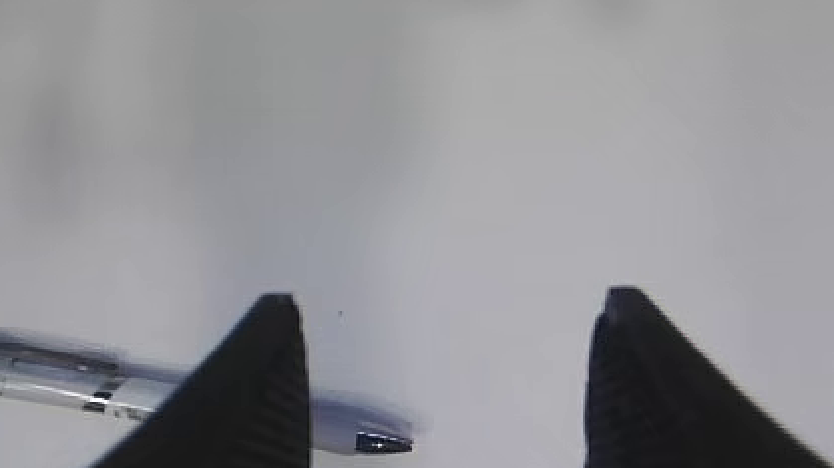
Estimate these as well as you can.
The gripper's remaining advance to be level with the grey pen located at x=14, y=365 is 0.136 m.
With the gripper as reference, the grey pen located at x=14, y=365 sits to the left.
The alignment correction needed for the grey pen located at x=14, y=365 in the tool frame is 0.124 m to the left and 0.113 m down.
